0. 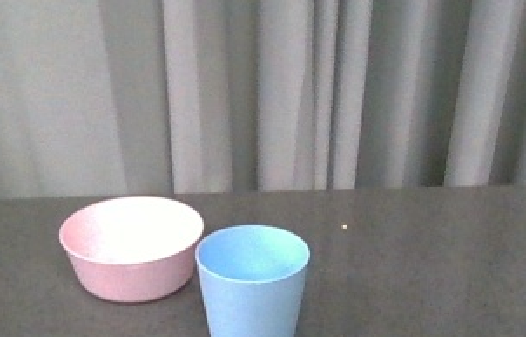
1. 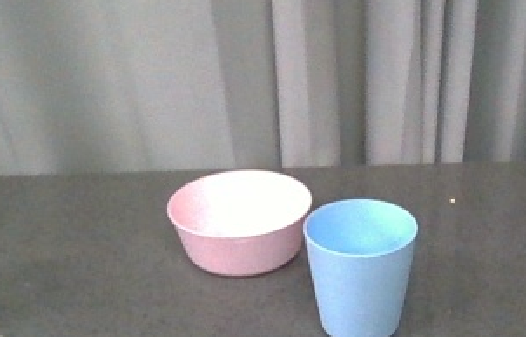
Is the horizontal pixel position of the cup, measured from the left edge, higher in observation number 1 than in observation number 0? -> yes
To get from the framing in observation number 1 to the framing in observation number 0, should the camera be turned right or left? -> right
